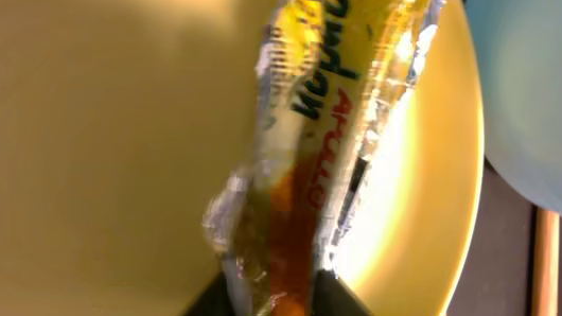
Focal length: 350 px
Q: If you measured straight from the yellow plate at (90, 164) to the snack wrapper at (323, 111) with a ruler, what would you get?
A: The 3D distance between the yellow plate at (90, 164) and the snack wrapper at (323, 111) comes to 61 mm.
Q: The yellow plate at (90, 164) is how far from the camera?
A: Relative to the camera, the yellow plate at (90, 164) sits at a depth of 87 mm.
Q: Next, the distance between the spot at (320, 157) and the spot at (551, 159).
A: The estimated distance from the spot at (551, 159) to the spot at (320, 157) is 56 mm.
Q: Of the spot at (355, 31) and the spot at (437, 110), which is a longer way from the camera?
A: Comparing the spot at (437, 110) and the spot at (355, 31), the more distant object is the spot at (437, 110).
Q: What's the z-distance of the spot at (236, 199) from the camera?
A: The distance between the lens and the spot at (236, 199) is 74 mm.
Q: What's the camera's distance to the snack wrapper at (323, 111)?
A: In this image, the depth of the snack wrapper at (323, 111) is roughly 73 mm.
